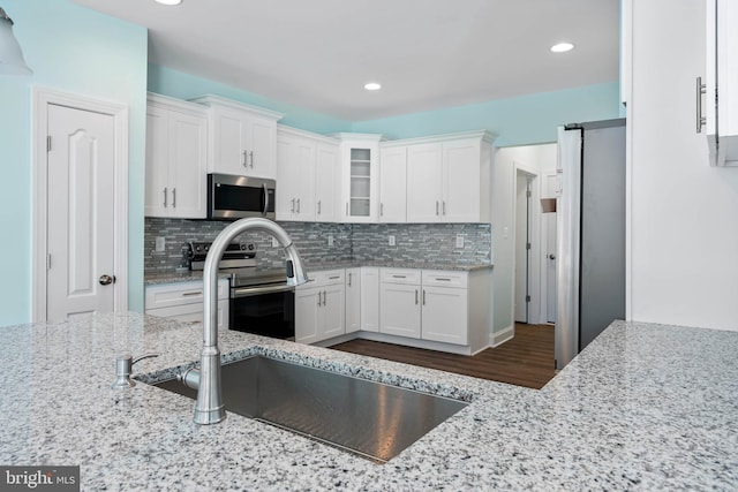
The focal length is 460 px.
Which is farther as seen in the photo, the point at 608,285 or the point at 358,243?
the point at 358,243

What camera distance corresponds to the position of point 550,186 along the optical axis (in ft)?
21.3

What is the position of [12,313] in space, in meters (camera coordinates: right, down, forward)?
(-2.03, 0.39, 2.64)

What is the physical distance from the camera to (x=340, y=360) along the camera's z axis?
1.29 m

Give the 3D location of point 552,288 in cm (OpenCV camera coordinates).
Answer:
(255, 59, 643)

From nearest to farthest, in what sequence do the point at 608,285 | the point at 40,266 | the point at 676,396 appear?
the point at 676,396 < the point at 608,285 < the point at 40,266

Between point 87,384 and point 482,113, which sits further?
point 482,113

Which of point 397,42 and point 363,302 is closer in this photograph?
point 397,42

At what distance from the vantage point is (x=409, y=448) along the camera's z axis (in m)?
0.71

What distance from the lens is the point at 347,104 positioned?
5.16 metres

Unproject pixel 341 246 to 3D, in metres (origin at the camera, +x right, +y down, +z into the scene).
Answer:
(-0.35, 0.00, 5.94)

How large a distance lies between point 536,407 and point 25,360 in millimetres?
1231

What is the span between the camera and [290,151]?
479 centimetres

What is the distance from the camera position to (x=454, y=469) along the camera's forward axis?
65cm

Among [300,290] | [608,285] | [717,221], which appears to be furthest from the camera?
[300,290]

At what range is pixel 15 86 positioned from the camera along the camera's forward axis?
2.61 meters

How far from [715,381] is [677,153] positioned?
38.2 inches

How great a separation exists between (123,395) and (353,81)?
12.8ft

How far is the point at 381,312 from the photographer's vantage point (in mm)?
5180

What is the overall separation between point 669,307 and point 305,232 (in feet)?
13.5

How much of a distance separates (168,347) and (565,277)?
194 cm

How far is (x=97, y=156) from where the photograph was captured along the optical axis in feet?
9.91

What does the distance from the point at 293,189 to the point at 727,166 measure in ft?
12.7
